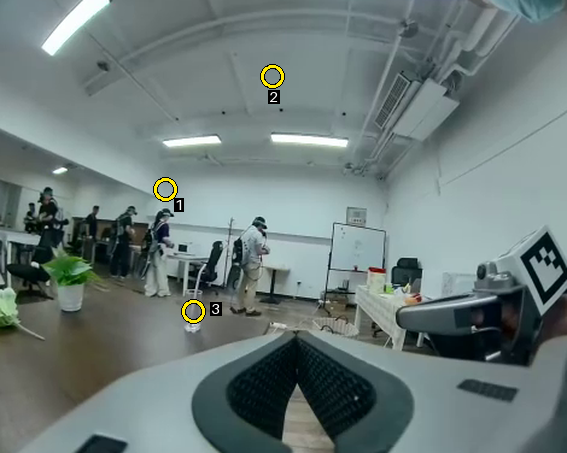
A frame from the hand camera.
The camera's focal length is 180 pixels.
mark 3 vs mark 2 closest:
Mark 3.
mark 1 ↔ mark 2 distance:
3.86 m.
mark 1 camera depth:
4.45 m.
